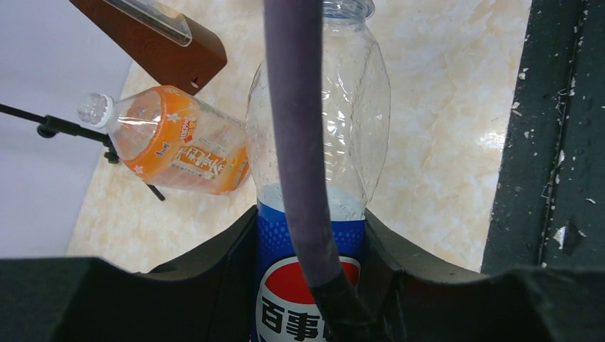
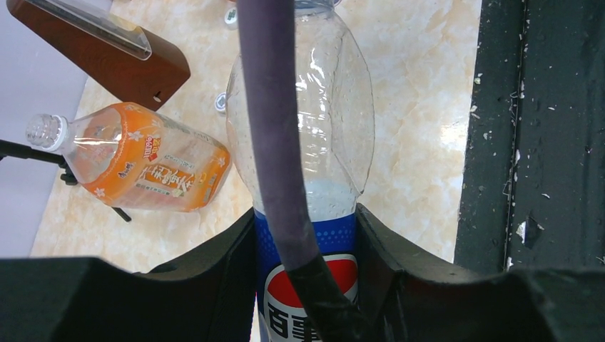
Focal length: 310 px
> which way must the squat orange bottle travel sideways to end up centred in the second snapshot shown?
right
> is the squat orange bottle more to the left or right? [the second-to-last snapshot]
left
